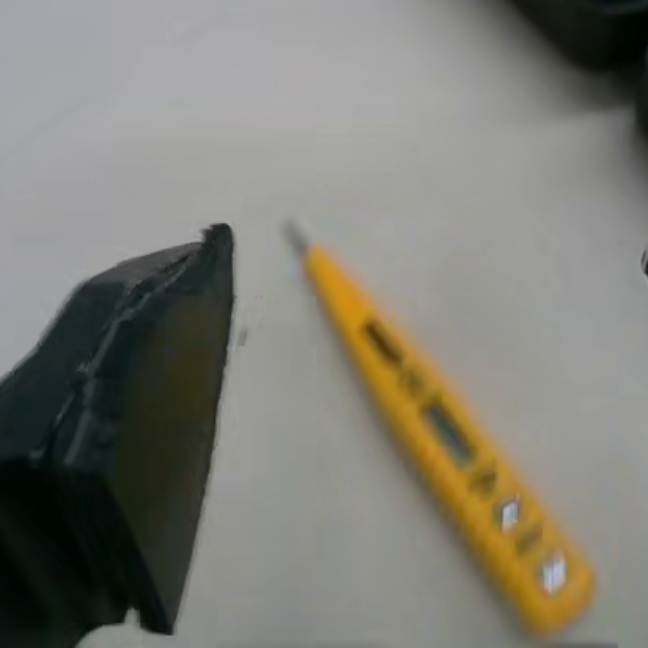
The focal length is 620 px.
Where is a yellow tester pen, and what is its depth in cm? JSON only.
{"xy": [530, 560], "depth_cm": 13.0}
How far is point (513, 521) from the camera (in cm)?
13.6
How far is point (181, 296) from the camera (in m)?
0.073
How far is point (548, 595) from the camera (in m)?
0.126
